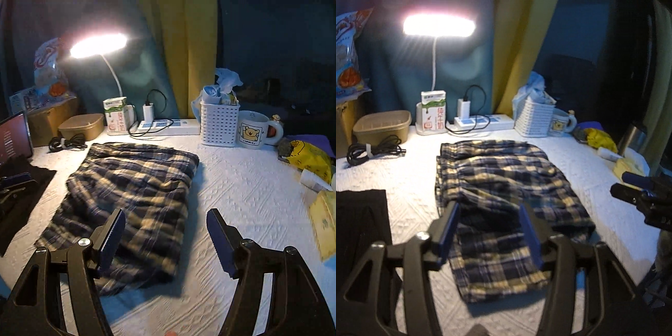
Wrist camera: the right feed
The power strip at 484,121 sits 47.1 centimetres from the camera.
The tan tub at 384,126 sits 28.9 centimetres from the camera.
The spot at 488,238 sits 20.2 centimetres from the camera.
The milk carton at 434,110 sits 37.2 centimetres from the camera.
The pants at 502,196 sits 22.5 centimetres from the camera.
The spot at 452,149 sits 28.1 centimetres from the camera.
